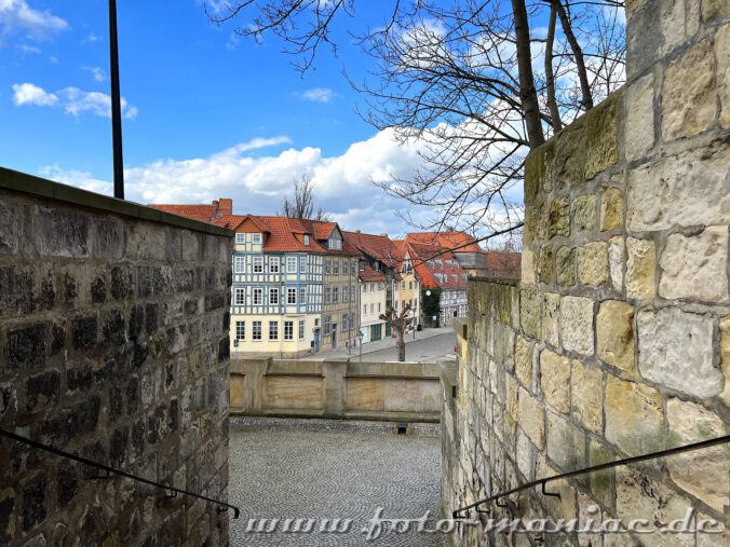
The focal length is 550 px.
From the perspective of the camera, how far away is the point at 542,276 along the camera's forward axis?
2.45 meters

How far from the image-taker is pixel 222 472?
414 centimetres

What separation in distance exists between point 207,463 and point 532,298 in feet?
8.28

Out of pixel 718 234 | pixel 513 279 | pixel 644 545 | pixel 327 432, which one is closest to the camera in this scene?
pixel 718 234

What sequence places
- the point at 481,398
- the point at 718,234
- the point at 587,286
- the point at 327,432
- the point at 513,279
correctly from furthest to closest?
the point at 327,432 > the point at 481,398 > the point at 513,279 > the point at 587,286 > the point at 718,234

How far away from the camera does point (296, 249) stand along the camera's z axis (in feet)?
97.1

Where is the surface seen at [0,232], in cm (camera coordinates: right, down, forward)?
(-114, -13, 171)

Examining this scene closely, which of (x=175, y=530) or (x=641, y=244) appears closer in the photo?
(x=641, y=244)

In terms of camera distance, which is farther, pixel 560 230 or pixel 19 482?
pixel 560 230

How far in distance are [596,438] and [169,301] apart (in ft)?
7.32

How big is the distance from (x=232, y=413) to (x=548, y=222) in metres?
8.05

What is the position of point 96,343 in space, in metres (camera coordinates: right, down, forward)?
(-1.11, 0.29, 2.26)

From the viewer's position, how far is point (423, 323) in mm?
44812

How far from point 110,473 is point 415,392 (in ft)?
22.9

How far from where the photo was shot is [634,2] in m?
1.64

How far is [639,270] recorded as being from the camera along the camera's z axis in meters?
1.57

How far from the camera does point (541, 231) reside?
2.47 m

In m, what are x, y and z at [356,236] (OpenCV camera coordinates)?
(-0.60, -2.71, 40.31)

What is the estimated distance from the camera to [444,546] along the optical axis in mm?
5660

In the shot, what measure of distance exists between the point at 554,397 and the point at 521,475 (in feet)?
2.25

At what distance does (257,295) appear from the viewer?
97.6 ft

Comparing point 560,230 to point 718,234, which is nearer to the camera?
point 718,234

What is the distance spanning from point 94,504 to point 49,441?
1.59 ft
